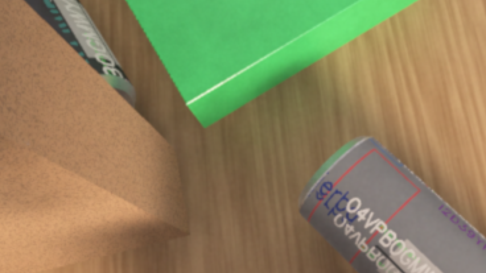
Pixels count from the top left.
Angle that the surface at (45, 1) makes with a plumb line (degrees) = 48
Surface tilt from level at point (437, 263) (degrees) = 3
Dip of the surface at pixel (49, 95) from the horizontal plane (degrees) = 90
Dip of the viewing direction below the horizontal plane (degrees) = 70
